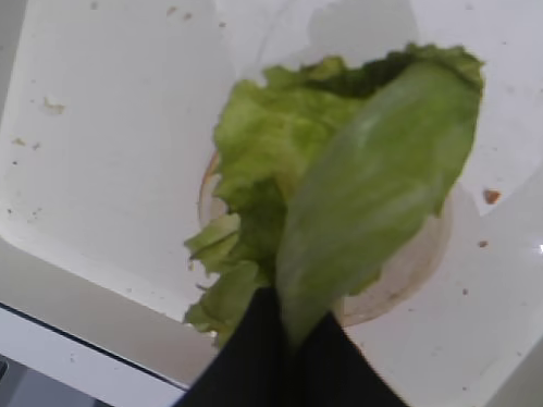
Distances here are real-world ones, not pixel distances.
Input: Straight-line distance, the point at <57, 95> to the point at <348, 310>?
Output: 14.0 centimeters
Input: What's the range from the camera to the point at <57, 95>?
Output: 20.7 centimeters
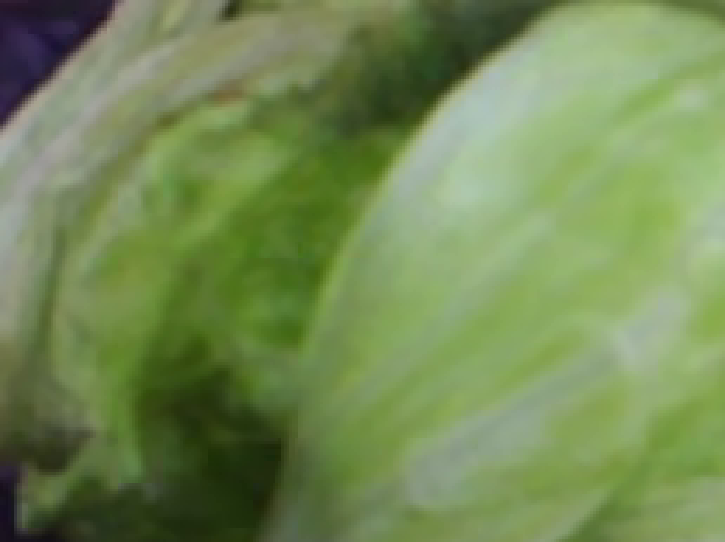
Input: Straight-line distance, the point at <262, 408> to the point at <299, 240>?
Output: 1.3 centimeters
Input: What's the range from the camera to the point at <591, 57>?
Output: 9.0 centimeters
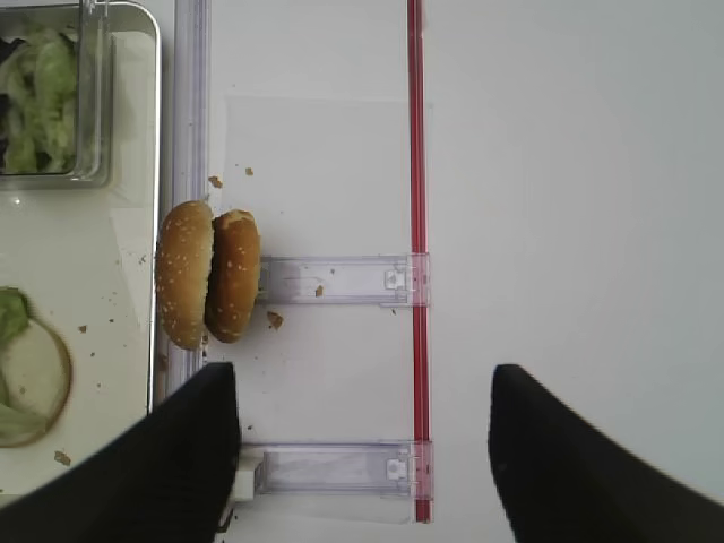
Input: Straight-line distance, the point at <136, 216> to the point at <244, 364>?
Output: 13.7 centimeters
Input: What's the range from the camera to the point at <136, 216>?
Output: 41.2 centimeters
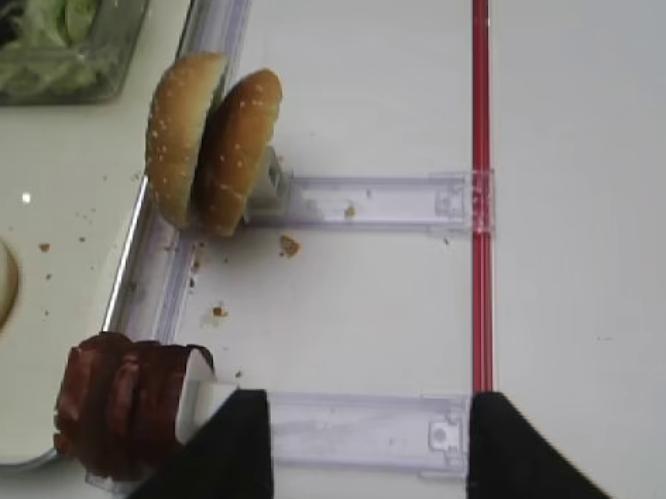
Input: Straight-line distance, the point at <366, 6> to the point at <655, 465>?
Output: 33.4 centimeters
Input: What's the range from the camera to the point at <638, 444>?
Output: 30.7 centimeters
